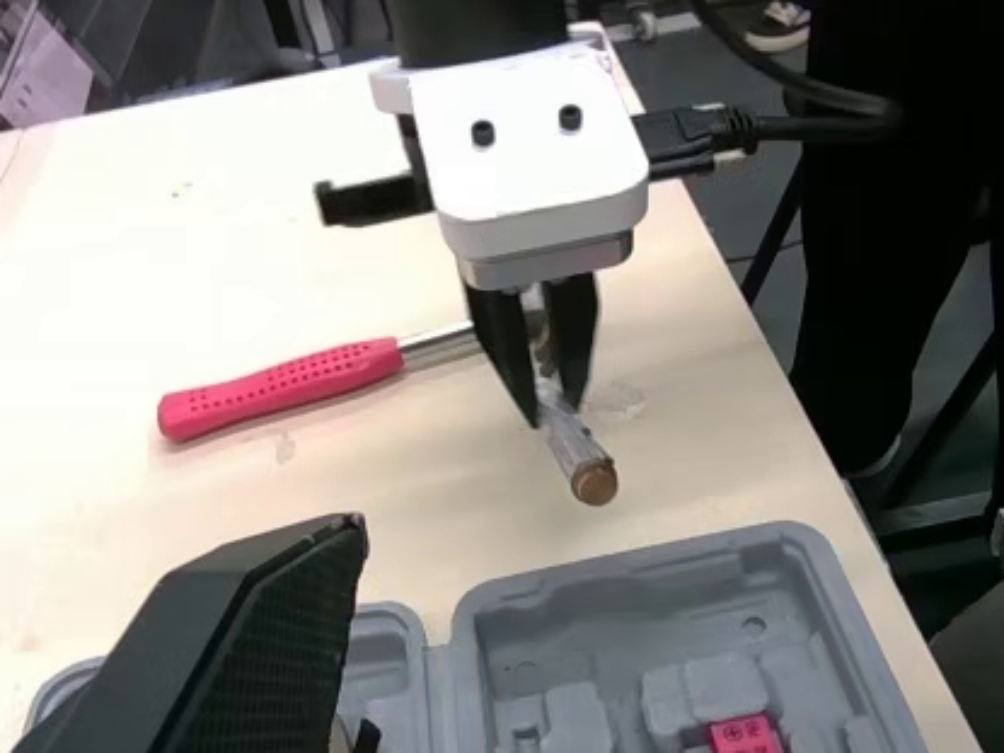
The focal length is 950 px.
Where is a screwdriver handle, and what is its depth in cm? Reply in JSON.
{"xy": [339, 371], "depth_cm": 39.3}
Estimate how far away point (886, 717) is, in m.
0.251
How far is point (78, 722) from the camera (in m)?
0.062
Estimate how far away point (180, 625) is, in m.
0.070
